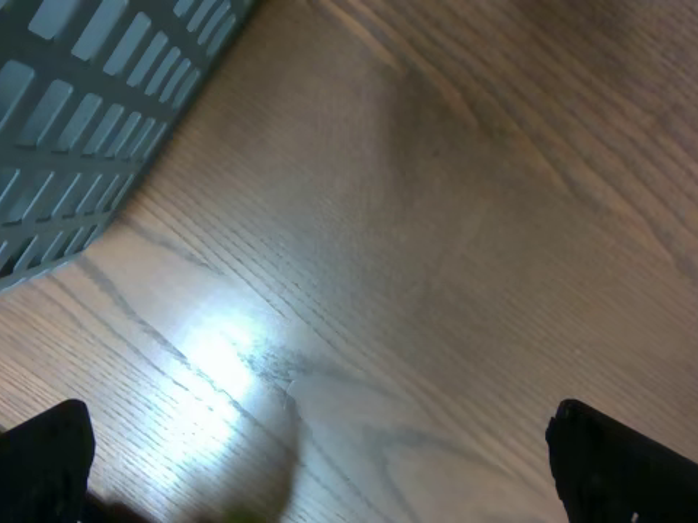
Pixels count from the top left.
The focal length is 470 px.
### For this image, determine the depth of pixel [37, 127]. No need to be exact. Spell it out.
Fifteen centimetres.

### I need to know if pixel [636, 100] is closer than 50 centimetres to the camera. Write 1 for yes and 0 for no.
1

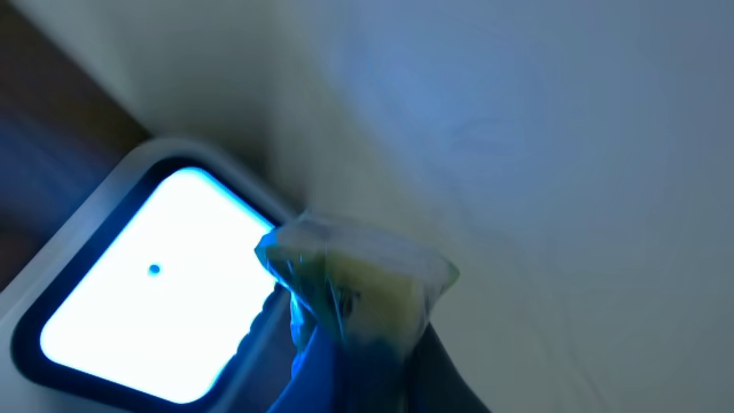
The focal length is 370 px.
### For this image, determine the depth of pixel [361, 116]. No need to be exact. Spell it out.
Seventeen centimetres.

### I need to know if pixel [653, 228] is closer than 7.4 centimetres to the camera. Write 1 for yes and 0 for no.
0

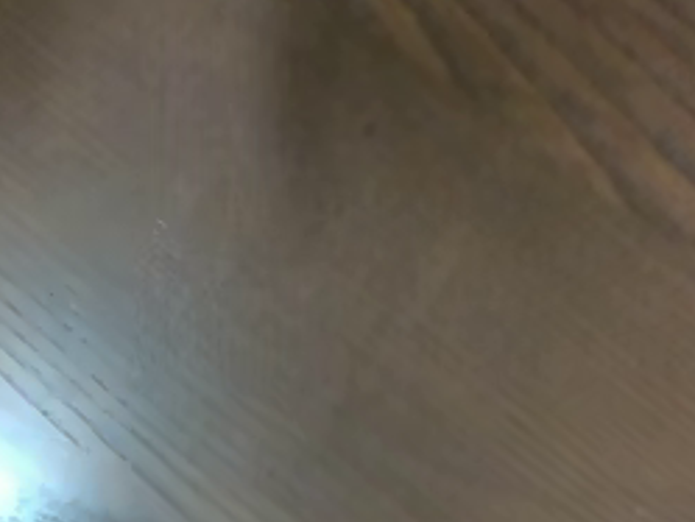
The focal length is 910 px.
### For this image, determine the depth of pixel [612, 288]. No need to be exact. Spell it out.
Thirty-four centimetres.

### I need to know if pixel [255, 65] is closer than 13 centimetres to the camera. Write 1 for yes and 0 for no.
0

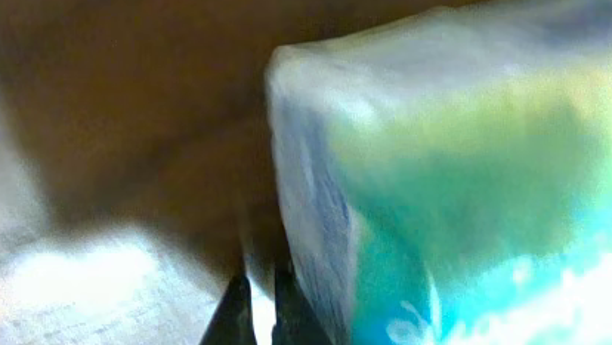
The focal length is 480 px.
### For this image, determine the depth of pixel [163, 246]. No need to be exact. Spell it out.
Nine centimetres.

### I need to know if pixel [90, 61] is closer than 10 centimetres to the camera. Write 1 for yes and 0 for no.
1

